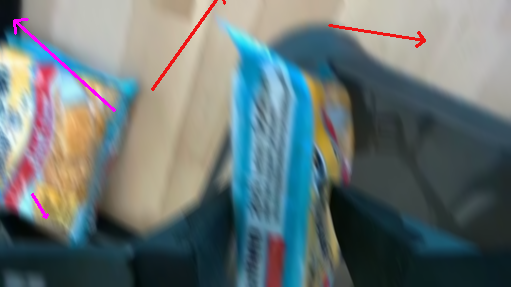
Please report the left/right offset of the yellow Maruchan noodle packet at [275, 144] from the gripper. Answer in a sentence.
I'd say 0.005 meters to the left.
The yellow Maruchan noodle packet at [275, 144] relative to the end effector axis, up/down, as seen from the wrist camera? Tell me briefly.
Approximately 0.030 meters up.
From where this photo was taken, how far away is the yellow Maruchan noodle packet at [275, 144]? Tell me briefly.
Around 0.077 meters.
